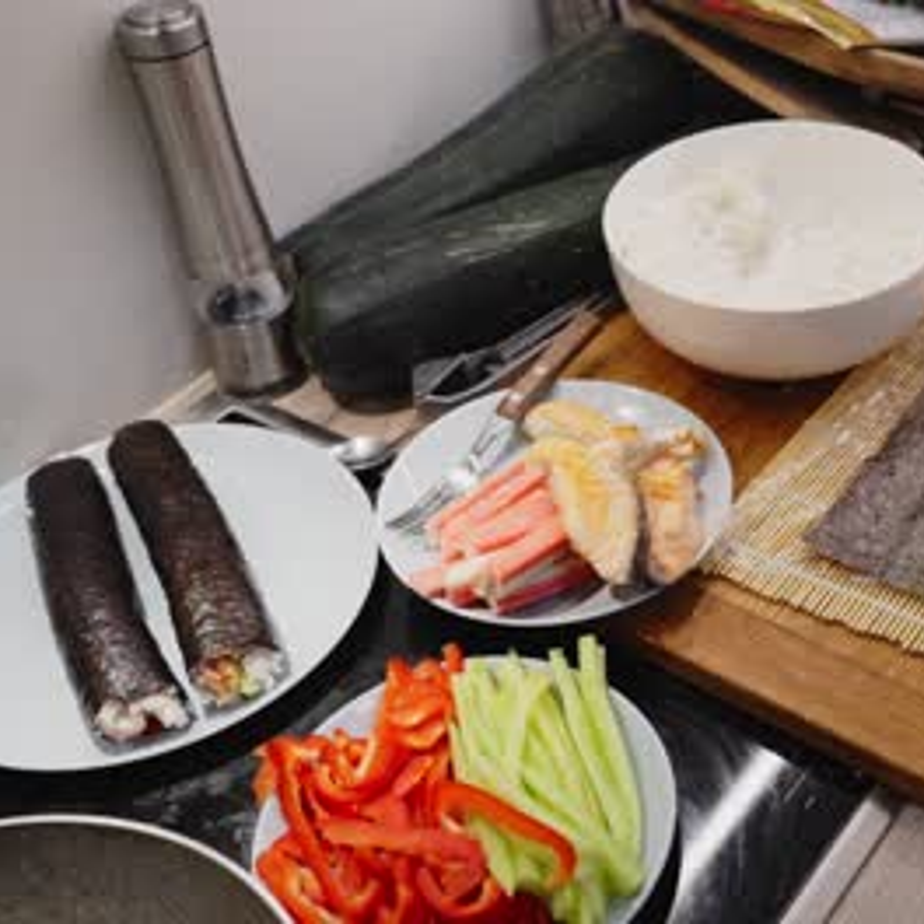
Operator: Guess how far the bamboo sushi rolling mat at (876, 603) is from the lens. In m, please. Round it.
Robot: 1.09 metres.
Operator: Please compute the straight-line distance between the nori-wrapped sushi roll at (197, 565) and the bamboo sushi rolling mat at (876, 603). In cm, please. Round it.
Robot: Around 35 centimetres.
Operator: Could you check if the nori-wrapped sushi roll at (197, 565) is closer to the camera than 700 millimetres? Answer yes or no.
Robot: no
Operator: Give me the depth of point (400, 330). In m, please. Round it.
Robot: I'd estimate 1.23 metres.
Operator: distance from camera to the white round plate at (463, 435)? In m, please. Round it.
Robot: Around 1.18 metres.
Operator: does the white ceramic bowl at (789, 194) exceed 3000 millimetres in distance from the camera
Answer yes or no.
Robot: no
